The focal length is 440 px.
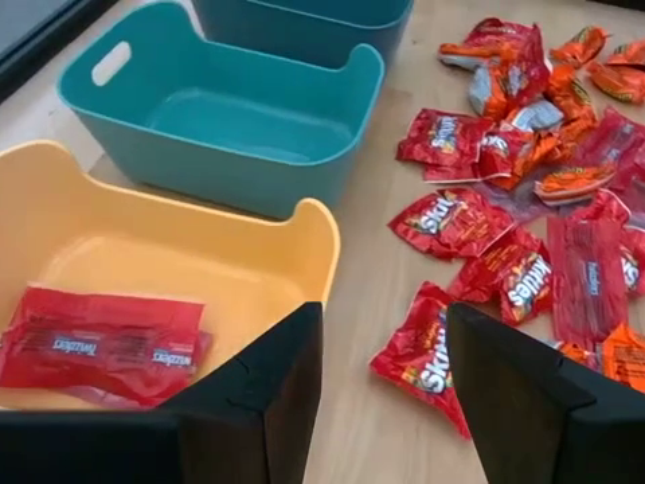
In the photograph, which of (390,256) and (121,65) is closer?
(390,256)

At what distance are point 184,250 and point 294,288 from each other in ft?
0.261

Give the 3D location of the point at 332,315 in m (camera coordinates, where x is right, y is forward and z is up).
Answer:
(0.007, 0.290, -0.049)

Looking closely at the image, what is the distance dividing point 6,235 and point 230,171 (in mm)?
134

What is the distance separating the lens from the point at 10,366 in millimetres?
249

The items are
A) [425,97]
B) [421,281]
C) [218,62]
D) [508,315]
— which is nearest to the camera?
[508,315]

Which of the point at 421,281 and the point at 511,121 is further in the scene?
the point at 511,121

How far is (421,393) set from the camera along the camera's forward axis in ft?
0.813

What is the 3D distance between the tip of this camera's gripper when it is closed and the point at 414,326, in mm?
179

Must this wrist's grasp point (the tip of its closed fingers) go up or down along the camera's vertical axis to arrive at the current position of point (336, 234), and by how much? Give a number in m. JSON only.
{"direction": "up", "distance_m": 0.024}

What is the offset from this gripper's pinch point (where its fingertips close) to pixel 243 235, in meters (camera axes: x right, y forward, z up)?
(-0.067, 0.170, 0.024)

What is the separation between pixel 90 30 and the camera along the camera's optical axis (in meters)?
0.470

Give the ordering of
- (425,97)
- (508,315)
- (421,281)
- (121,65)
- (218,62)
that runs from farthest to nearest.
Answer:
(425,97) → (218,62) → (121,65) → (421,281) → (508,315)

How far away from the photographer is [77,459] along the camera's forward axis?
0.123 feet

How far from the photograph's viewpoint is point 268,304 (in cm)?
28.8

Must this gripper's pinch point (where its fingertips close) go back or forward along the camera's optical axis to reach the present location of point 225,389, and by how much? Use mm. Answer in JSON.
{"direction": "back", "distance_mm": 44}

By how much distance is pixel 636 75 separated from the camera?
1.395 ft

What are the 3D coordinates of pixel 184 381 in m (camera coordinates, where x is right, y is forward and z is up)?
(-0.077, 0.248, -0.078)

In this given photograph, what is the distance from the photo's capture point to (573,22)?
52.7 centimetres

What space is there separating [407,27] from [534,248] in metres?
0.325

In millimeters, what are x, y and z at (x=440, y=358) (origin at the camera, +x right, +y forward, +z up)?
(71, 258, -70)

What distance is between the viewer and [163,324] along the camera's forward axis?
259 millimetres

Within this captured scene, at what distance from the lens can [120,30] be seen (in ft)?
1.118

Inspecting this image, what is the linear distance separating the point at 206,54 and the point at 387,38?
0.511ft

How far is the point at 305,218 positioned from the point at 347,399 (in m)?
0.110
